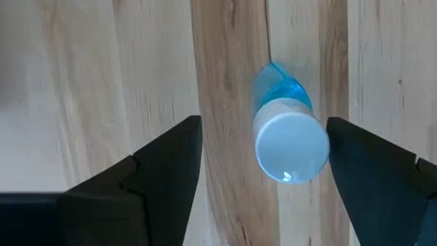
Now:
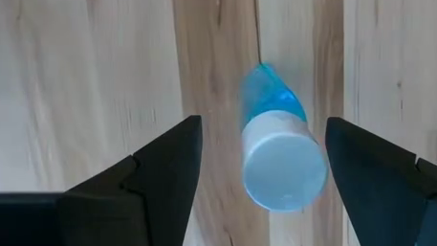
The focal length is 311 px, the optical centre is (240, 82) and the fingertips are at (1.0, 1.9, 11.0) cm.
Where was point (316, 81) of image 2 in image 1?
[322, 79]
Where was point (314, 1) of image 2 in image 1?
[319, 4]
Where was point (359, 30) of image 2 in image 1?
[362, 31]
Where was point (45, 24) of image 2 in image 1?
[75, 26]
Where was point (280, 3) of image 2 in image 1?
[288, 6]
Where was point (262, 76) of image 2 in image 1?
[271, 73]
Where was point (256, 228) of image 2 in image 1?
[267, 217]
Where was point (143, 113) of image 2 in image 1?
[163, 108]
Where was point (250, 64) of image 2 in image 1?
[260, 63]
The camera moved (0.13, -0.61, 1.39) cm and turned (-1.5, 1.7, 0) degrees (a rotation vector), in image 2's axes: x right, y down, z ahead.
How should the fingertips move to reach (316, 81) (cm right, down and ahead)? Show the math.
In image 1: (322, 79)
Lens distortion: small
Corrected for the turn = (322, 79) rotated by (1.5, -1.7, 0) degrees = (312, 71)
Parallax in y = 71 - 81 = -10 px
Pixels from centre = 71 - 82 = -11 px
Depth = (focal length × move down - pixels from centre × move ahead) / parallax = (311 × (-0.61) - (-11) × 1.39) / (-10) = (-189.71 - (-15.29)) / (-10) = -174.42 / (-10) = 17.4 cm
Right of the camera = (x - centre x) × depth / focal length = (316 - 240) × 17.4 / 311 = 4.3 cm
Down from the camera = (y - centre y) × depth / focal length = (81 - 82) × 17.4 / 311 = -0.1 cm
From the fingertips = (right, down, depth) - fingertips = (4.3, -0.1, 17.4) - (1.0, 1.9, 11.0) = (3.3, -2.0, 6.4) cm
If I closed now, would that point be between the fingertips? no
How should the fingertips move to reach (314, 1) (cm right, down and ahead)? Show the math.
In image 1: (319, 4)
Lens distortion: small
Corrected for the turn = (319, 4) rotated by (1.5, -1.7, 0) degrees = (310, -4)
Parallax in y = -4 - 1 = -5 px, too small to triangulate
Depth ≈ 15.9 cm
Right of the camera = (x - centre x) × depth / focal length = (314 - 240) × 15.9 / 311 = 3.8 cm
Down from the camera = (y - centre y) × depth / focal length = (1 - 82) × 15.9 / 311 = -4.1 cm
From the fingertips = (right, down, depth) - fingertips = (3.8, -4.1, 15.9) - (1.0, 1.9, 11.0) = (2.8, -6.0, 4.9) cm
If I closed now, would that point be between the fingertips? no
